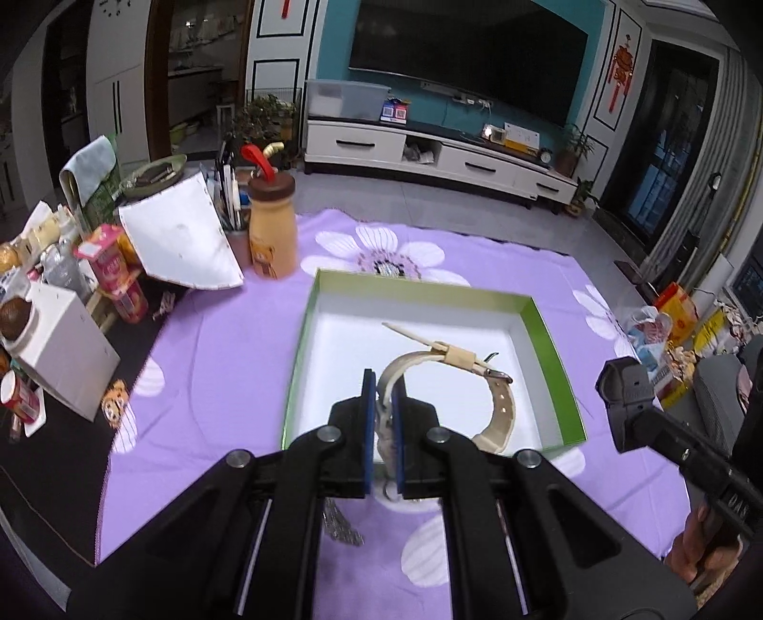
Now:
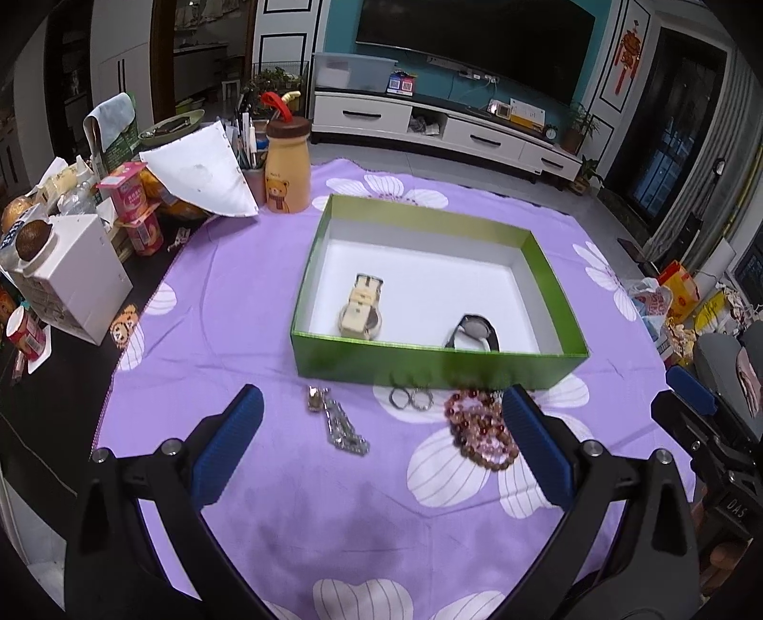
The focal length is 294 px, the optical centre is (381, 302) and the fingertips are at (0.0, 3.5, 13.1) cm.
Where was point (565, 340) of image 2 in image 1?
[565, 425]
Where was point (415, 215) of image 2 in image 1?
[409, 289]
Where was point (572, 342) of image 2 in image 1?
[571, 428]
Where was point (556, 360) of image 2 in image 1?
[552, 451]
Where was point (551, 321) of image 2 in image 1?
[551, 400]
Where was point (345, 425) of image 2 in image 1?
[340, 520]
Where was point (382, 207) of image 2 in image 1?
[374, 282]
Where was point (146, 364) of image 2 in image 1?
[141, 449]
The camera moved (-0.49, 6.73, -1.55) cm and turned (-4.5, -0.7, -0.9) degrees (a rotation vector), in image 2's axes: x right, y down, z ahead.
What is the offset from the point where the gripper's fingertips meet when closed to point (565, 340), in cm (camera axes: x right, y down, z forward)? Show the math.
Same point in image 1: (565, 425)
Lens distortion: too large to triangulate
Depth ≈ 27.1 cm
Right of the camera ≈ 20.0 cm
Down from the camera ≈ 4.1 cm
Offset = (right, down, depth) - fingertips = (20.0, 4.1, 27.1) - (0.0, 3.5, 13.1) = (20.0, 0.6, 14.0) cm
Between the fingers? no
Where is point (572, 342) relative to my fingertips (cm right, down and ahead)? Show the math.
Same point in image 1: (571, 428)
Lens distortion: too large to triangulate
Depth ≈ 25.9 cm
Right of the camera ≈ 20.1 cm
Down from the camera ≈ 4.2 cm
Offset = (right, down, depth) - fingertips = (20.1, 4.2, 25.9) - (0.0, 3.5, 13.1) = (20.1, 0.7, 12.8) cm
Between the fingers? no
